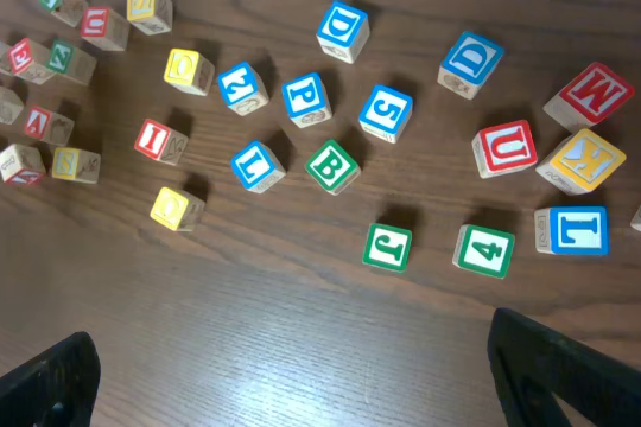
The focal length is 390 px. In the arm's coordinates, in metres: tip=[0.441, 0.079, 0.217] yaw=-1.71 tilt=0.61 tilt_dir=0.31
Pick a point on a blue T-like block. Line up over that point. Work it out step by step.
Blue T-like block: pixel (571, 231)
Where the gripper would land: (363, 285)
Gap right in the picture ≈ 0.134 m
Gap up in the picture ≈ 0.039 m
Picture right, in the arm's axes = (cos(yaw), sin(yaw)) = (cos(-1.71), sin(-1.71)) = (-0.139, -0.990)
Picture up, in the arm's axes = (-sin(yaw), cos(yaw)) = (0.990, -0.139)
Move = gap right × picture right + gap up × picture up = 0.134 × (-0.139, -0.990) + 0.039 × (0.990, -0.139) = (0.020, -0.138) m
Target = tip + move = (0.441, 0.079) + (0.020, -0.138) = (0.461, -0.059) m
Length of the move = √(0.020² + (-0.138)²) = 0.139 m
Lined up already (within 0.02 m)? 0.139 ≥ 0.02, so no
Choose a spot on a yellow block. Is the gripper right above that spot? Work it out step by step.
Yellow block: pixel (186, 71)
Where the gripper would land: (363, 285)
Gap right in the picture ≈ -0.143 m
Gap up in the picture ≈ 0.182 m
Picture right, in the arm's axes = (cos(yaw), sin(yaw)) = (cos(-1.71), sin(-1.71)) = (-0.139, -0.990)
Picture up, in the arm's axes = (-sin(yaw), cos(yaw)) = (0.990, -0.139)
Move = gap right × picture right + gap up × picture up = -0.143 × (-0.139, -0.990) + 0.182 × (0.990, -0.139) = (0.200, 0.116) m
Target = tip + move = (0.441, 0.079) + (0.200, 0.116) = (0.641, 0.195) m
Length of the move = √(0.200² + 0.116²) = 0.231 m
Lined up (within 0.02 m)? 0.231 ≥ 0.02, so no
